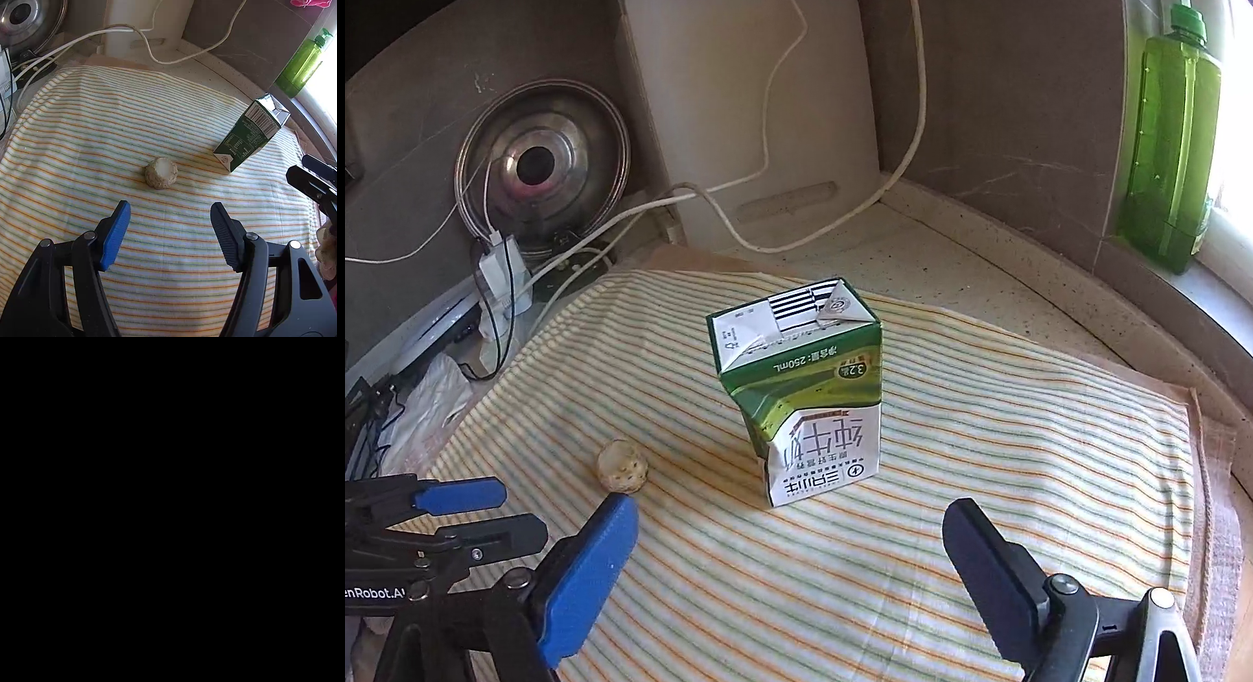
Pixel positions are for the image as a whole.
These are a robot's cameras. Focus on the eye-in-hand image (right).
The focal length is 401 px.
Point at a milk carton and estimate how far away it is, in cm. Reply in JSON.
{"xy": [808, 397], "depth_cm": 16.2}
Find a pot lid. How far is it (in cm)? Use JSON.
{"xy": [543, 160], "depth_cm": 45.0}
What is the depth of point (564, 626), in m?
0.061
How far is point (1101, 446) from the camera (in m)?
0.194
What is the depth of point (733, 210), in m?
0.449
